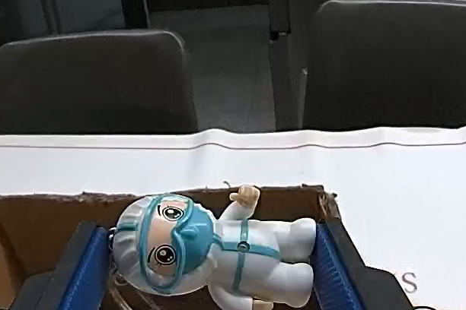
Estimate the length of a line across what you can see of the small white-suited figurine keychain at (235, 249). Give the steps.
Real size ≈ 4.9 cm
Opposite edges: (120, 219), (312, 269)
Size in the image = sqrt((312 - 120)^2 + (269 - 219)^2) = 198 px
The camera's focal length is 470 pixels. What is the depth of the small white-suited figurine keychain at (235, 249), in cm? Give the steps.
Depth = focal length * real size / size in the image = 470 * 4.9 / 198 = 11.6 cm
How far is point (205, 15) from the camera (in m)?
3.39
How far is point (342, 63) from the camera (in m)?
0.74
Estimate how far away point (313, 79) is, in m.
0.76
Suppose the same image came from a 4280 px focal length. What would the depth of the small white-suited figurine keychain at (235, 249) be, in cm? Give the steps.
Depth = focal length * real size / size in the image = 4280 * 4.9 / 198 = 105.9 cm
